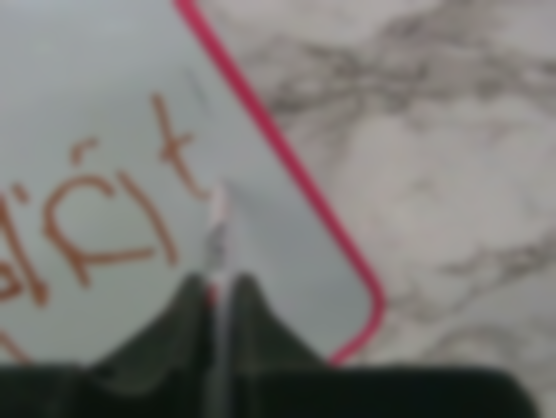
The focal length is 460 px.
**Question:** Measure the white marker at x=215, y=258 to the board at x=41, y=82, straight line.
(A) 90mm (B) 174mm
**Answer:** (A)

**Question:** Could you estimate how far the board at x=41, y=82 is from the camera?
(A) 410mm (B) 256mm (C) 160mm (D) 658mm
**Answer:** (C)

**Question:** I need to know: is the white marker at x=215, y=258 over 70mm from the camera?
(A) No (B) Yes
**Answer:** (B)

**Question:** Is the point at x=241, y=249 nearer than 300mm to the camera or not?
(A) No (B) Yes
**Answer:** (B)

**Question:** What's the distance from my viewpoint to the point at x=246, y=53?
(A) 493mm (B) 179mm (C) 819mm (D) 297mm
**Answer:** (D)

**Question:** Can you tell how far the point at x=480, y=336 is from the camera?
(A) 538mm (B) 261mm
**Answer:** (B)

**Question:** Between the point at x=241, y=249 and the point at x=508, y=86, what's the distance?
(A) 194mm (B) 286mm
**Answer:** (A)

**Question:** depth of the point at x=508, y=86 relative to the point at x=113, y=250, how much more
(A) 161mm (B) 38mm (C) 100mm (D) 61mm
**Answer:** (C)

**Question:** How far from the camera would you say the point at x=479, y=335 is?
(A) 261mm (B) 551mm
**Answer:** (A)

